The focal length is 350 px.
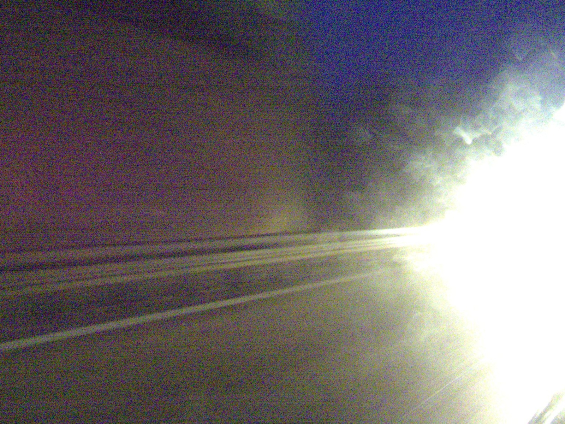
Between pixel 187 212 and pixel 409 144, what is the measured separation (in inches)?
635

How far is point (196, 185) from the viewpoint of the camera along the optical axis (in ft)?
22.5

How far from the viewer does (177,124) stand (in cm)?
667

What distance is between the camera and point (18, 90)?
5142mm

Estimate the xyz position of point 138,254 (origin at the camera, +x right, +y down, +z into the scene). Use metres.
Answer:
(-2.34, 0.67, 5.78)

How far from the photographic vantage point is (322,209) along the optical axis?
1466 centimetres

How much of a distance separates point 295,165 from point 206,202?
3843 millimetres

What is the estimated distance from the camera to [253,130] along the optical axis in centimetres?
778

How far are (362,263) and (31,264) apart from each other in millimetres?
7105

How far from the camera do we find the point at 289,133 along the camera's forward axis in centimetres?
964

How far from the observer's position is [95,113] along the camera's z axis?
578 cm

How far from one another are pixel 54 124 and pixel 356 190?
1335 cm

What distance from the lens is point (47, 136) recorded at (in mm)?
5352

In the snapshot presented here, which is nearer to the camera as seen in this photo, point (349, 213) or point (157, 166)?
point (157, 166)

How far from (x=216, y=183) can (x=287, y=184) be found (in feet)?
7.66

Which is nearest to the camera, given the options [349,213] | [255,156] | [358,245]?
[255,156]

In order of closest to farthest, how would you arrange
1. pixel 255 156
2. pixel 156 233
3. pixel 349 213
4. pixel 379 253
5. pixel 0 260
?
pixel 0 260 → pixel 156 233 → pixel 255 156 → pixel 379 253 → pixel 349 213

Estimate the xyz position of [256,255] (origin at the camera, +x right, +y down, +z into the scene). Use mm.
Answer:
(-514, 839, 7124)

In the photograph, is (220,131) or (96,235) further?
(220,131)

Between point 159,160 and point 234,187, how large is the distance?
1.63 m

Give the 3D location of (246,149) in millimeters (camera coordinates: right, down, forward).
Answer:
(-781, -1309, 7656)

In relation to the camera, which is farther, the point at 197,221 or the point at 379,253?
the point at 379,253

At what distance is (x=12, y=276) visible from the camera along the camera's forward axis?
4.56 meters
